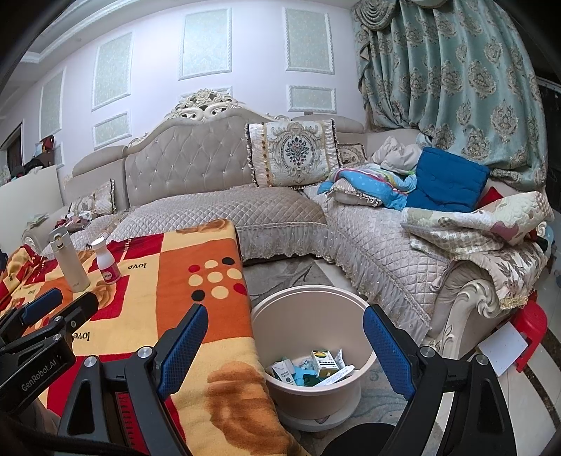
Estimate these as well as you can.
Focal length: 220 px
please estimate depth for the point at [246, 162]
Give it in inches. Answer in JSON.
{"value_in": 61.7}
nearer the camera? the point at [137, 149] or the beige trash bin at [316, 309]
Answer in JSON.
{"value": "beige trash bin at [316, 309]"}
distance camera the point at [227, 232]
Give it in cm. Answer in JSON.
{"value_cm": 61.5}
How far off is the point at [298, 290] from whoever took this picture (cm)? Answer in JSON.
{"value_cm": 49.1}
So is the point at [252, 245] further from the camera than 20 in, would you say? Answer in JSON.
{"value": true}
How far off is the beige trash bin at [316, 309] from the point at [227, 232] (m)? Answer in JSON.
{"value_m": 0.329}
